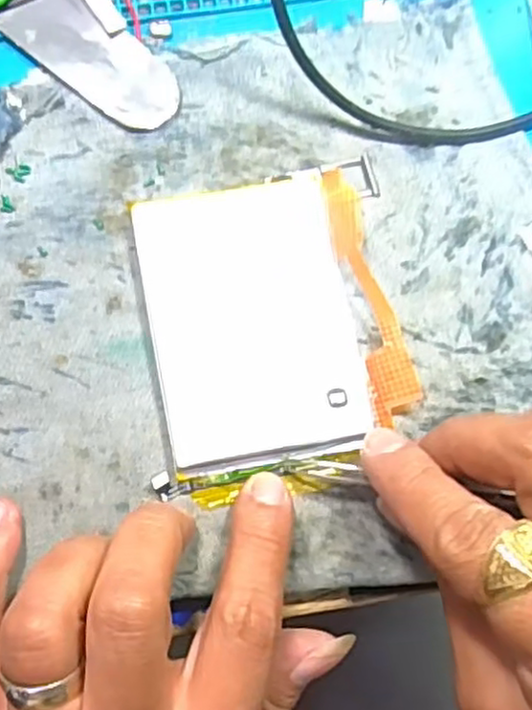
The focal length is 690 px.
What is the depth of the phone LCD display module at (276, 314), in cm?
22.6
